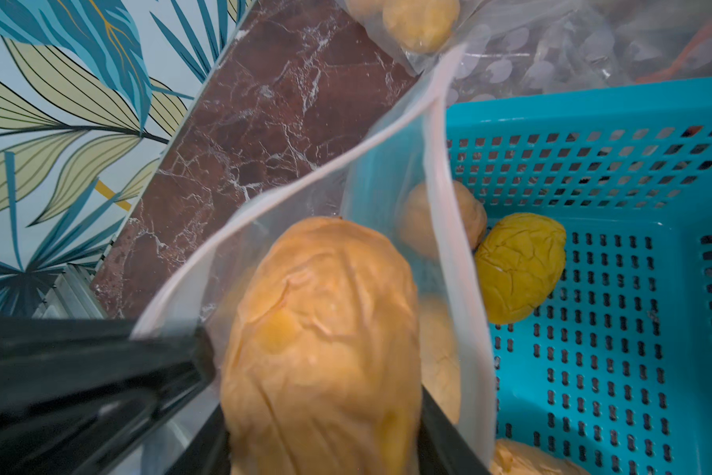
If the gripper is at the image centre, which way, left or right, must it move in the image to get away from the teal basket near (x=599, y=160)? left
Judged from the camera's view, is the sentence 'the yellow potato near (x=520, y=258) is not on the gripper's left' true or false? true
